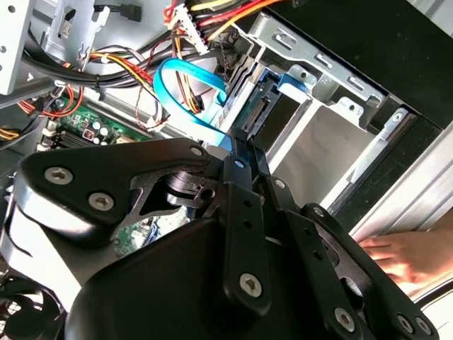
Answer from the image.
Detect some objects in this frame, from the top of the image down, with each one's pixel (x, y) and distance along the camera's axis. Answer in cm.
white power connector: [181, 11]; 12.2 cm
black cable connector: [134, 13]; 26.9 cm
black cable bundle: [33, 56]; 19.8 cm
green circuit board: [82, 120]; 30.1 cm
green circuit board: [132, 238]; 37.3 cm
black computer fan: [29, 311]; 31.1 cm

